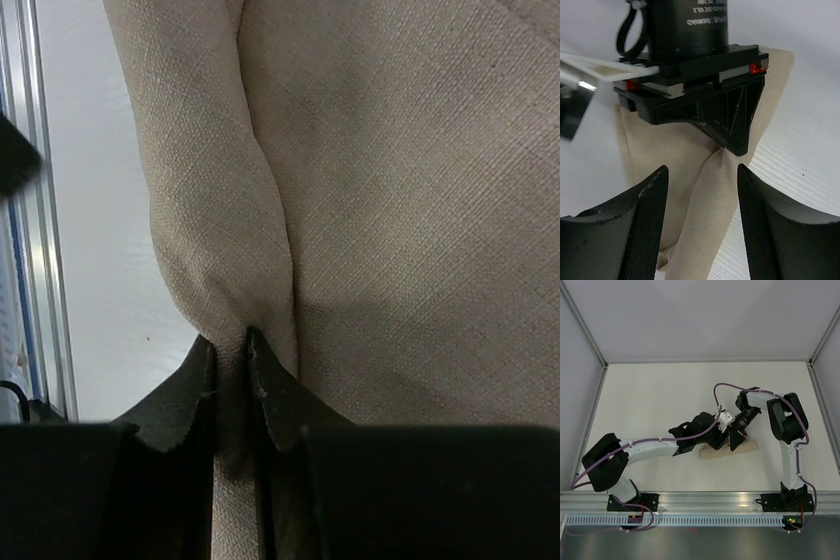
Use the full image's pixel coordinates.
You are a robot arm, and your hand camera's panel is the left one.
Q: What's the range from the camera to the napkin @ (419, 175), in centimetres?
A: 11.6 centimetres
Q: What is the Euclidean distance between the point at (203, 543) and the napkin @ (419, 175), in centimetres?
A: 10.0 centimetres
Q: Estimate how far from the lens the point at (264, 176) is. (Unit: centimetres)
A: 14.5 centimetres
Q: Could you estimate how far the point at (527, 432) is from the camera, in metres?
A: 0.036 metres
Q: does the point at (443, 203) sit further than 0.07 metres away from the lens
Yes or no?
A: yes
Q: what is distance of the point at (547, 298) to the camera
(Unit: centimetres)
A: 10.2 centimetres
